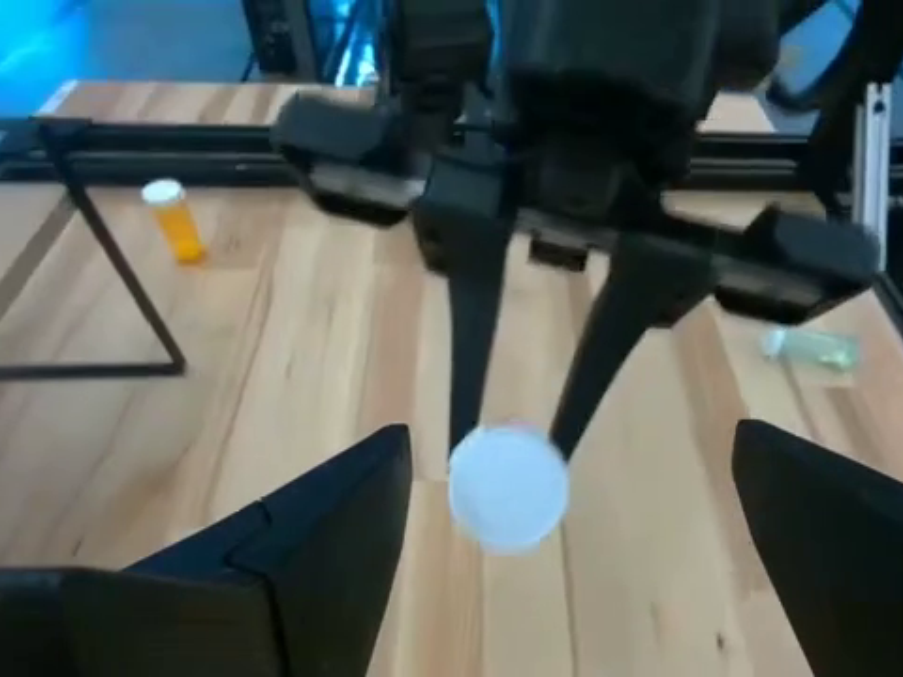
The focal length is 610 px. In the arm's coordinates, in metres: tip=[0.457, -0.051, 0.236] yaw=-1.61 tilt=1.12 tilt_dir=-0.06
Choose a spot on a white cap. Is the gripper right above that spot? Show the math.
White cap: pixel (506, 486)
Spot straight below the gripper: (556, 528)
Error right in the picture ≈ -0.011 m
Error up in the picture ≈ 0.008 m
Picture right, in the arm's axes = (cos(yaw), sin(yaw)) = (cos(-1.61), sin(-1.61)) = (-0.039, -0.999)
Picture up, in the arm's axes = (-sin(yaw), cos(yaw)) = (0.999, -0.039)
Move = error right × picture right + error up × picture up = -0.011 × (-0.039, -0.999) + 0.008 × (0.999, -0.039) = (0.008, 0.011) m
New position = tip + move = (0.457, -0.051) + (0.008, 0.011) = (0.465, -0.040) m
Length of the move = √(0.008² + 0.011²) = 0.014 m
Lined up (within 0.02 m)? 0.014 < 0.02, so yes
